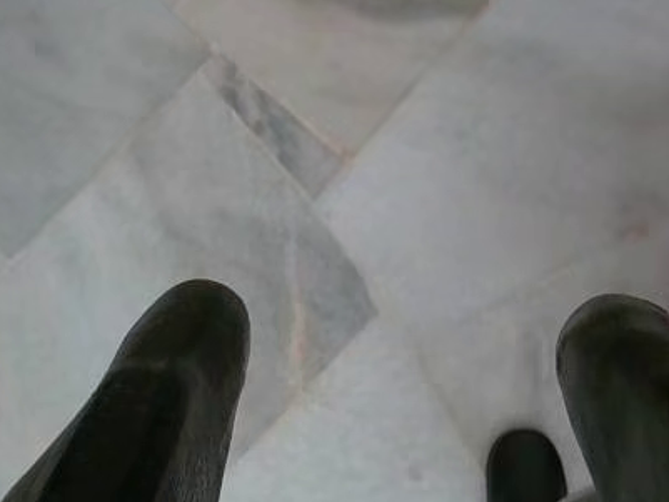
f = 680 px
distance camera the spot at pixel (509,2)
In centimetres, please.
Roughly 68.9 cm
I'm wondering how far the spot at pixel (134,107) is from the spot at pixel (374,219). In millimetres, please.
Roughly 290 mm
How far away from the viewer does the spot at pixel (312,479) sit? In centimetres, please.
Roughly 61.3 cm
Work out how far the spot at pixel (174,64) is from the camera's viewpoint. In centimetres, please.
Roughly 73.9 cm
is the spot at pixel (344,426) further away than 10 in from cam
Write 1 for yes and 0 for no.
1
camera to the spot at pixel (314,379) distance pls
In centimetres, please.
Roughly 63.3 cm
